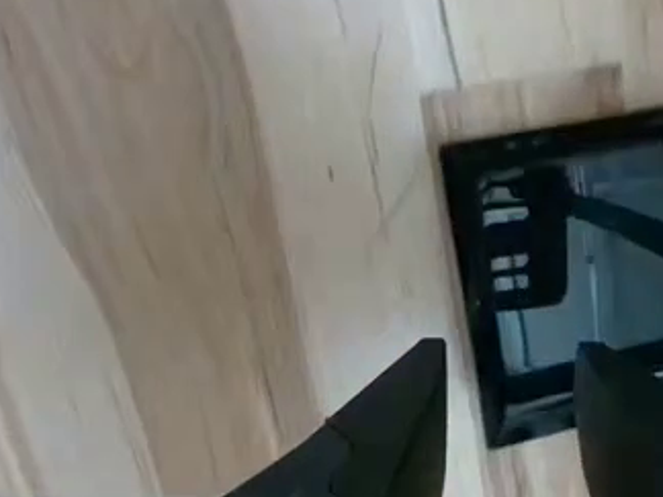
The small square glossy black plate seen at (625, 256) and the spot at (520, 383) sit about 3.7 cm from each other.
The camera sees the spot at (520, 383) at a depth of 14.4 cm.
The depth of the spot at (629, 369) is 8.7 cm.
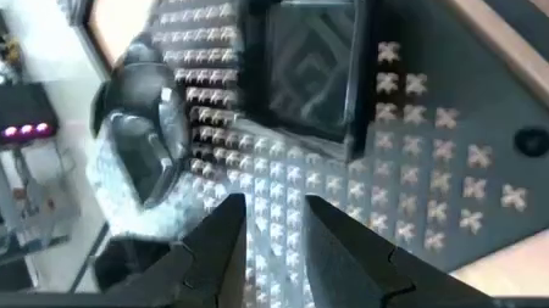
The spot at (199, 33) and the square plate seen at (312, 62) sit about 9.7 cm from each other.
The camera sees the square plate seen at (312, 62) at a depth of 15.6 cm.
The depth of the spot at (199, 33) is 22.5 cm.
